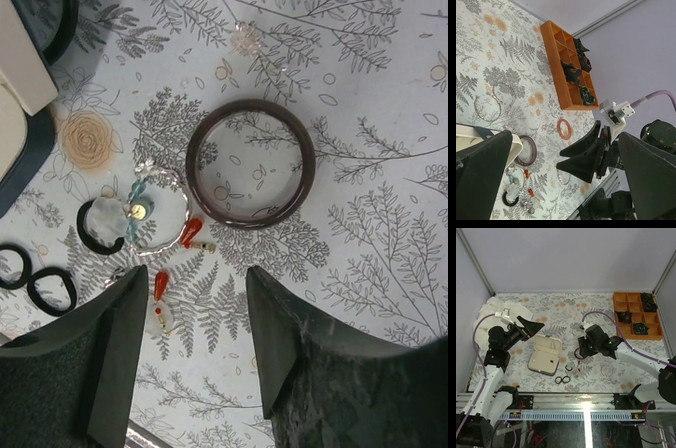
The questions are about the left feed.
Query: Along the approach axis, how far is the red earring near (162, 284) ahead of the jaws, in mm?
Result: roughly 50 mm
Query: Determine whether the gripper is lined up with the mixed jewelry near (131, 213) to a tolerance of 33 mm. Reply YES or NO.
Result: NO
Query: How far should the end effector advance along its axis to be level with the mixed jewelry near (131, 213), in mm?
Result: roughly 83 mm
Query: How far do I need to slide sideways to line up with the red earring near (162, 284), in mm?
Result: left: 25 mm
